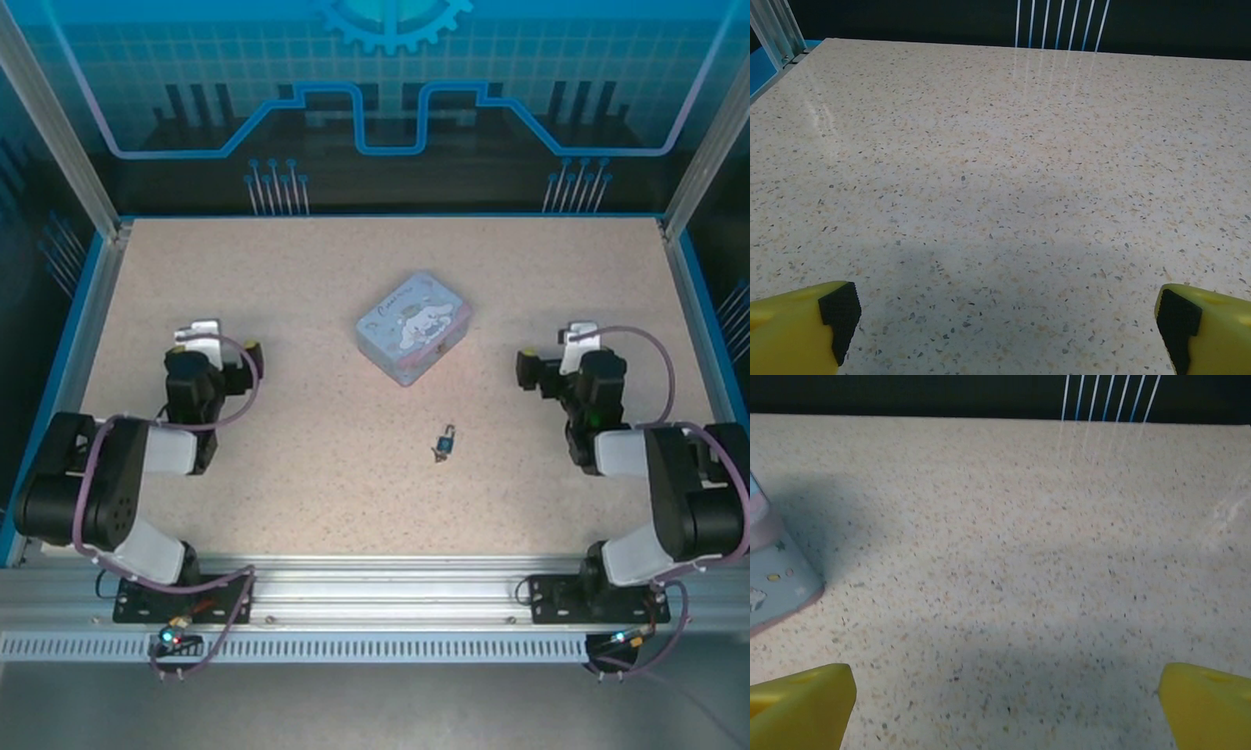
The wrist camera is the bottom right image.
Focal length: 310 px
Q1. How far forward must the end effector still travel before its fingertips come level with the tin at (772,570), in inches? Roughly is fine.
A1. Counting only the direction the gripper points, the tin at (772,570) is ahead of the jaw tips by 4in.

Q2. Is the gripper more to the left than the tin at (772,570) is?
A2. No.

